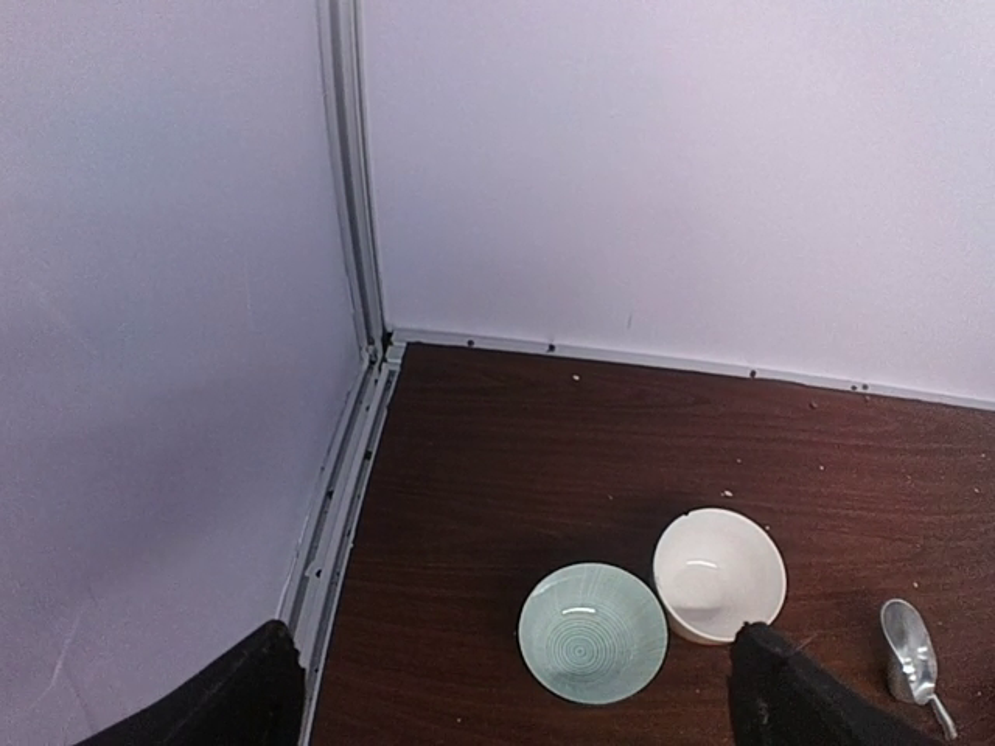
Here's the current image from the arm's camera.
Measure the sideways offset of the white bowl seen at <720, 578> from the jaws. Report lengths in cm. Compared with the fingertips, the white bowl seen at <720, 578> sits off to the side by 17.8 centimeters right.
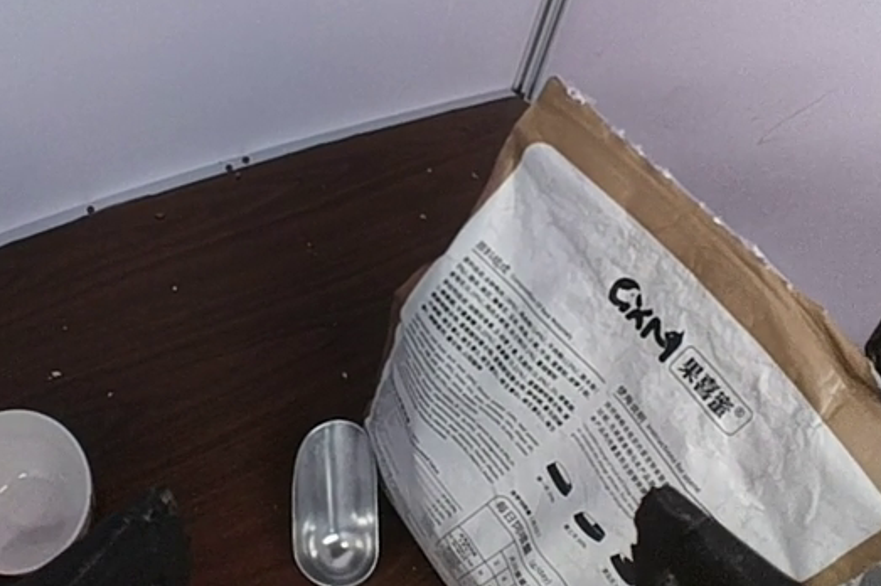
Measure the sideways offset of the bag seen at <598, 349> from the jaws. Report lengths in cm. Compared with the fingertips, the bag seen at <598, 349> sits off to the side by 8.1 centimeters right.
